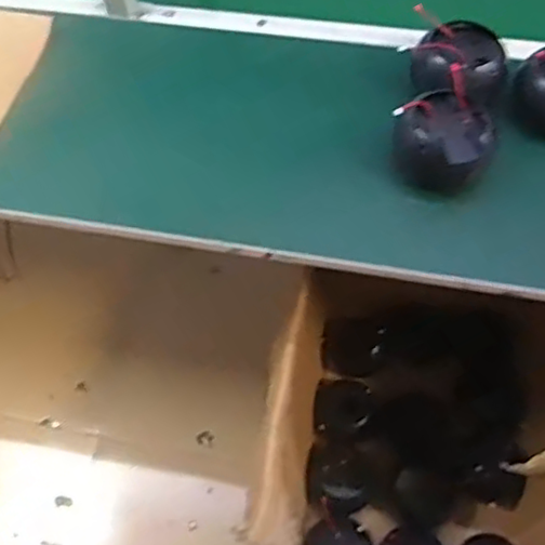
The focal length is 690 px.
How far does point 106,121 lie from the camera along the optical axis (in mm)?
1220

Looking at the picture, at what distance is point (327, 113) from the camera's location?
3.661 ft

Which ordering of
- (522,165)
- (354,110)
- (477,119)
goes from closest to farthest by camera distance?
(477,119), (522,165), (354,110)

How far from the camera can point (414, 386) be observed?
1494 mm

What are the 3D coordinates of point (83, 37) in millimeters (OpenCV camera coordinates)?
(-320, -401, 1132)

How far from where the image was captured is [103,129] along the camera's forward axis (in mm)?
1227

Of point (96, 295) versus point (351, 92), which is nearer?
point (351, 92)

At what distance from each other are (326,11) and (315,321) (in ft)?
2.329

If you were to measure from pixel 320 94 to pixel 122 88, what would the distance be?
1.163 ft

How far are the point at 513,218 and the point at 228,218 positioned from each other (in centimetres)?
51.0

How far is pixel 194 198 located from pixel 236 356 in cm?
37.5

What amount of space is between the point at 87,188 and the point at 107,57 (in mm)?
252

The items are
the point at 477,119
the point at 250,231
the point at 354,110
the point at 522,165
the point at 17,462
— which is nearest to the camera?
the point at 477,119

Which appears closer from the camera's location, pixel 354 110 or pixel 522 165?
pixel 522 165

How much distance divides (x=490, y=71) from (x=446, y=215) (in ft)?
0.798

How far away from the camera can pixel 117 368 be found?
1.613m

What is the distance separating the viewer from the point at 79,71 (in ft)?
3.824

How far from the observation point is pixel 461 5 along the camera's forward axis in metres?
1.472

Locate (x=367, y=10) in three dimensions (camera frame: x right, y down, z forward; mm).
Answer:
(214, -594, 1501)

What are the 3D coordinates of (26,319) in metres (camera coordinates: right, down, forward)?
(-0.591, 0.106, 1.681)

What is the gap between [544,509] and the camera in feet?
4.220

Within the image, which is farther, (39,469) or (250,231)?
(39,469)

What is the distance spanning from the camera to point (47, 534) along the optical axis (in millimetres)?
1449
